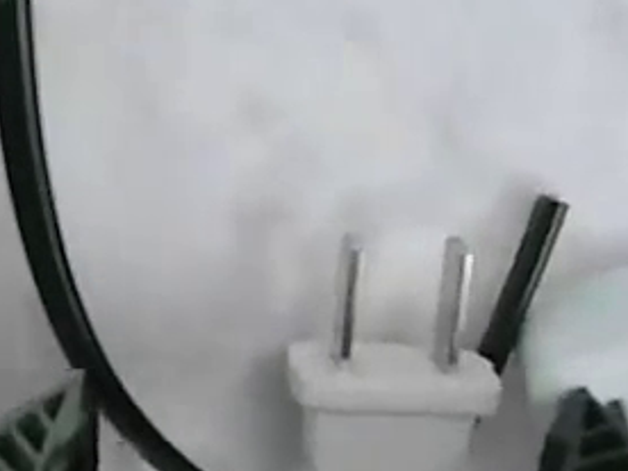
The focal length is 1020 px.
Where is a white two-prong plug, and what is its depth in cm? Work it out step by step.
Position in the image: (392, 410)
Opposite edges: (310, 452), (474, 427)
Span in pixels = √((474 − 310)² + (452 − 427)²) = 166 px
Physical span ≈ 2.1 cm
Distance from the camera = focal length × physical span / span in pixels = 1020 × 2.1 / 166 = 12.9 cm
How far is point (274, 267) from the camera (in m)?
0.131
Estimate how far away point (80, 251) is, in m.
0.131
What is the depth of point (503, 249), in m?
0.129
